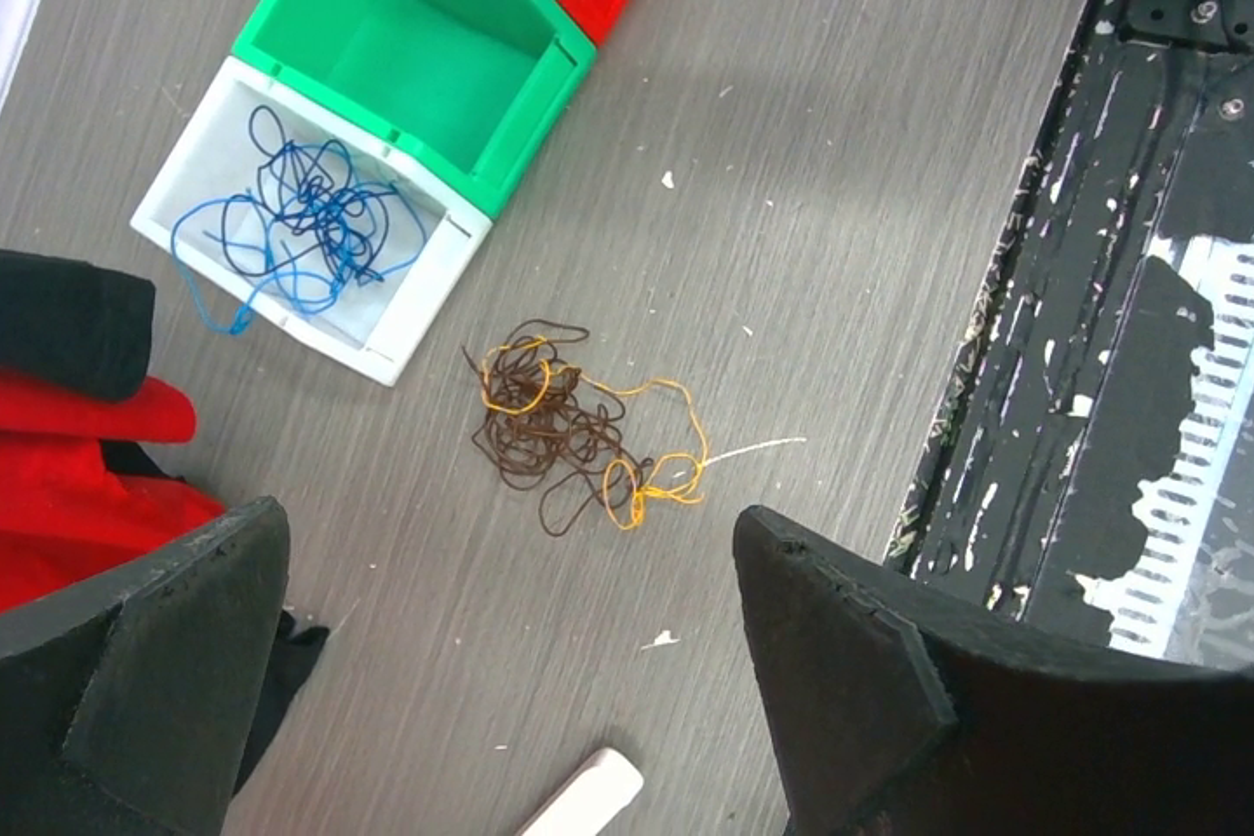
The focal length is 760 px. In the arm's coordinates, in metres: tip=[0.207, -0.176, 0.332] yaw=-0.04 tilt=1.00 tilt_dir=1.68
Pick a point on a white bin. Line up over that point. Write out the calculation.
White bin: at (298, 218)
Spot straight below the gripper: (634, 508)
Gap right in the image ≈ -0.204 m
Gap up in the image ≈ 0.182 m
Image right, in the arm's axes = (cos(yaw), sin(yaw)) = (cos(-0.04), sin(-0.04)) = (0.999, -0.040)
Image up, in the arm's axes = (-sin(yaw), cos(yaw)) = (0.040, 0.999)
Move = gap right × image right + gap up × image up = -0.204 × (0.999, -0.040) + 0.182 × (0.040, 0.999) = (-0.197, 0.190) m
Target = tip + move = (0.207, -0.176) + (-0.197, 0.190) = (0.010, 0.014) m
Length of the move = √((-0.197)² + 0.190²) = 0.274 m
Lined up to begin with (within 0.02 m)? 0.274 ≥ 0.02, so no
